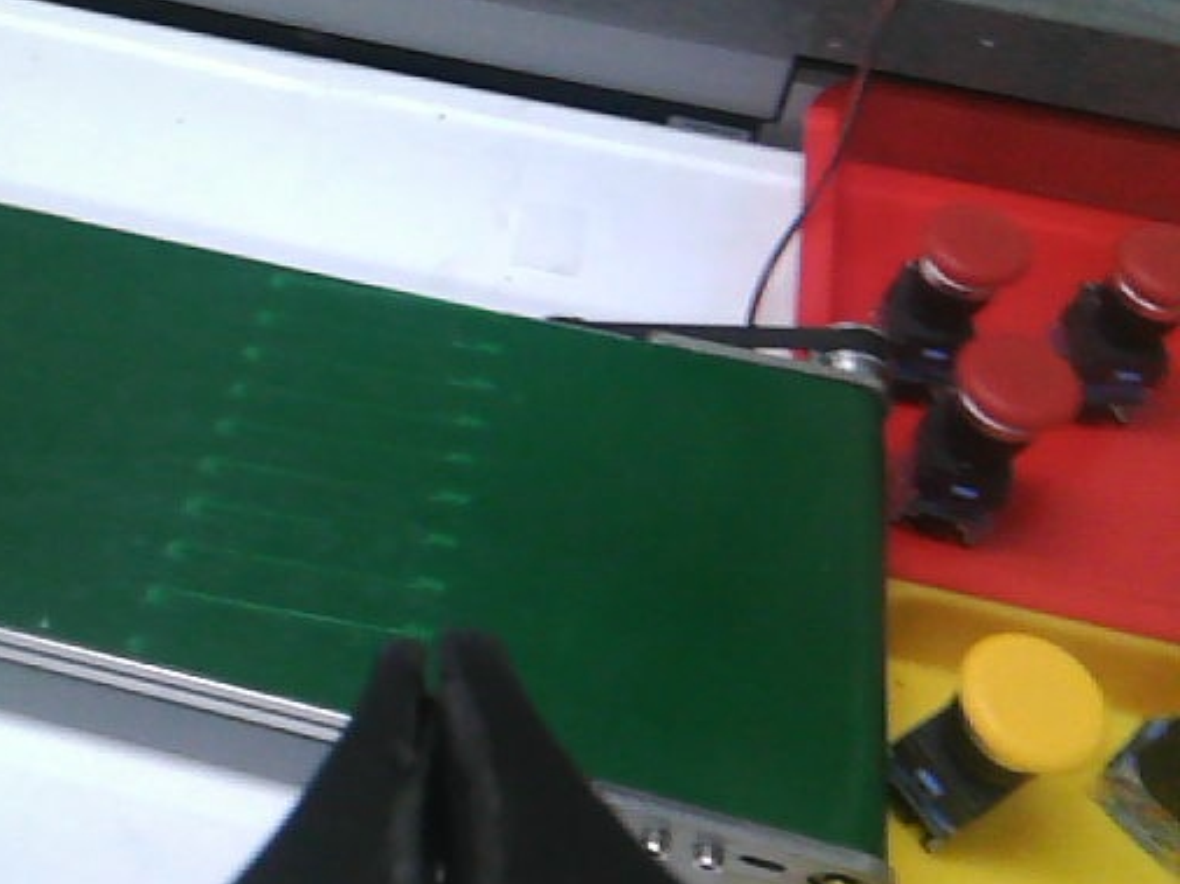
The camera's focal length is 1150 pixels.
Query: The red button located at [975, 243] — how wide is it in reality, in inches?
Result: 1.4 in.
